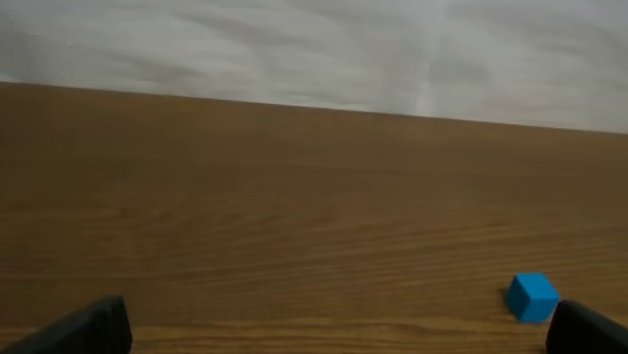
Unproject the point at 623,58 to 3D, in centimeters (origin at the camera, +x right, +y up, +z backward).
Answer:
(48.2, 18.4, -65.1)

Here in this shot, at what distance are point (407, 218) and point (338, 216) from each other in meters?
0.071

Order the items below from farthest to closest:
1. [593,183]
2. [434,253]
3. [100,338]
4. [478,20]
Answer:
[478,20] > [593,183] > [434,253] > [100,338]

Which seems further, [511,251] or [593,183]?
[593,183]

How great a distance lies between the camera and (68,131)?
1.612ft

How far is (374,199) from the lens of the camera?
1.508 ft

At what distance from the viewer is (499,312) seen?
343mm

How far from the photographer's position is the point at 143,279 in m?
0.328

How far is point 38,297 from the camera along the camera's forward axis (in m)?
0.303

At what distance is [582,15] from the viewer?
0.608 meters

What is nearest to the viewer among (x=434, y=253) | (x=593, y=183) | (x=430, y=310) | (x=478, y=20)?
(x=430, y=310)

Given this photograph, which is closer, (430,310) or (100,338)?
(100,338)

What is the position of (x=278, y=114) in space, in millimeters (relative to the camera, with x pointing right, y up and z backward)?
(-48, 87, -607)

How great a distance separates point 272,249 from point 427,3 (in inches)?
16.02

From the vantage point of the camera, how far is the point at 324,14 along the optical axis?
57.5cm

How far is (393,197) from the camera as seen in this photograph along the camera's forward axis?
1.524ft

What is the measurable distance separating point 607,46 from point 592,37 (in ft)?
0.110

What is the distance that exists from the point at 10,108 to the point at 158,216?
0.913 feet

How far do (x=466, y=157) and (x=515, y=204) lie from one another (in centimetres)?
10.7

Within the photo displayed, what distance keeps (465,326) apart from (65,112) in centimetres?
49.3

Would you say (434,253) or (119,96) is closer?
(434,253)

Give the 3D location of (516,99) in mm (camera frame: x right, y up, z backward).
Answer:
(319, 122, -671)

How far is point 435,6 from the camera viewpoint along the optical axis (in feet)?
1.911
